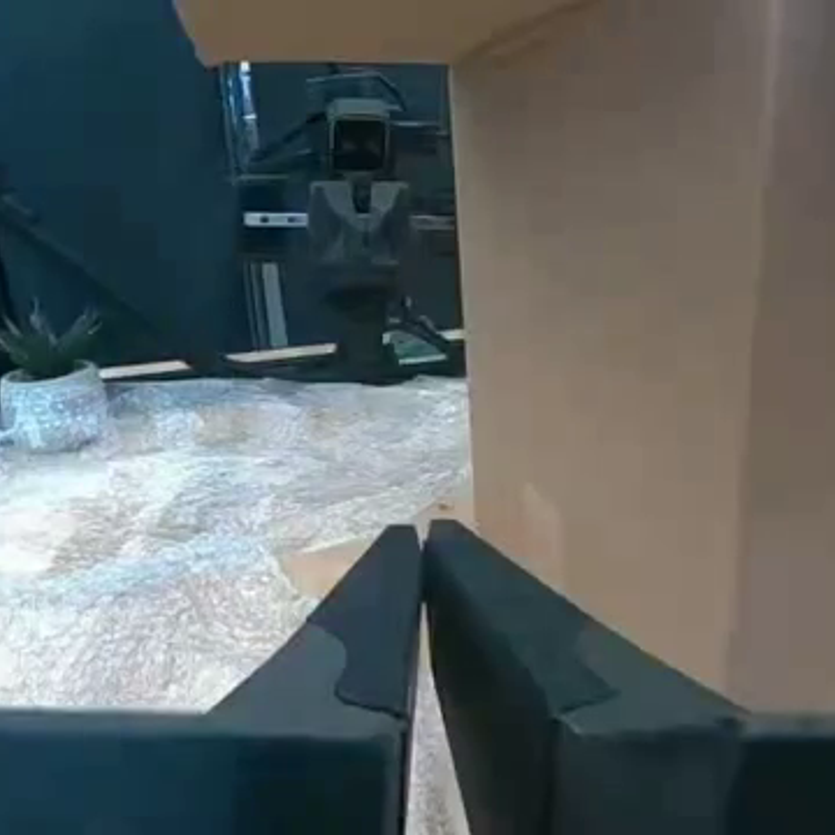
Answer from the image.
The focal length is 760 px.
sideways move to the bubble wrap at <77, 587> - Left by 0.172 m
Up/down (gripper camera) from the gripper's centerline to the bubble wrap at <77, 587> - Down
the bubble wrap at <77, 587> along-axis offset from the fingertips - 0.293 m
